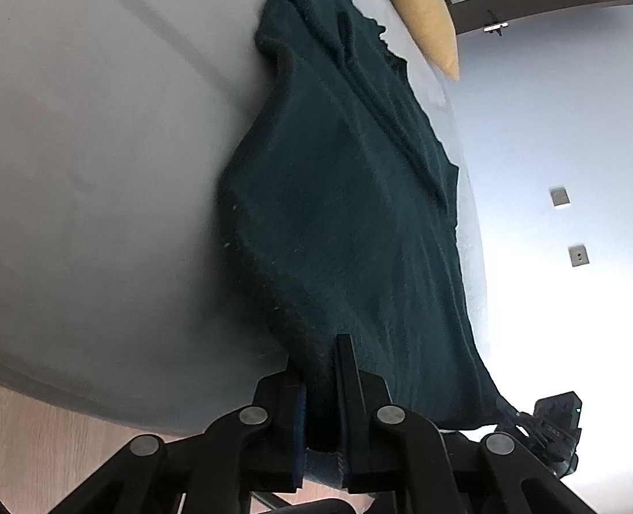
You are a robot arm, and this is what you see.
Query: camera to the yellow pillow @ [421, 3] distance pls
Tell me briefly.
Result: Somewhere near 800 mm.
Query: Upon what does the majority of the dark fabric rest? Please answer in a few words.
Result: On the pale grey surface
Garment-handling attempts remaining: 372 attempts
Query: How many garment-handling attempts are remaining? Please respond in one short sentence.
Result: There are 372 attempts remaining.
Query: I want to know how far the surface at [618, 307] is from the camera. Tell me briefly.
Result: Close to 1320 mm.
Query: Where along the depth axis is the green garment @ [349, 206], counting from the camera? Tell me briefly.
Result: Maybe 261 mm.
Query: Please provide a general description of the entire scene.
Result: A black gripper holds one end of a dark green piece of fabric that stretches across a pale grey surface. A yellow cushion-like object lies near the top edge, and a pale wall with two small square fittings is visible on the right. Part of a light wood-toned floor appears at the lower left.
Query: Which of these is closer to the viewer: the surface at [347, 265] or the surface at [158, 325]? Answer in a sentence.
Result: The surface at [158, 325] is closer to the camera.
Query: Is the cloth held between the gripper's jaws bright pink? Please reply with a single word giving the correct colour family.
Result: Green
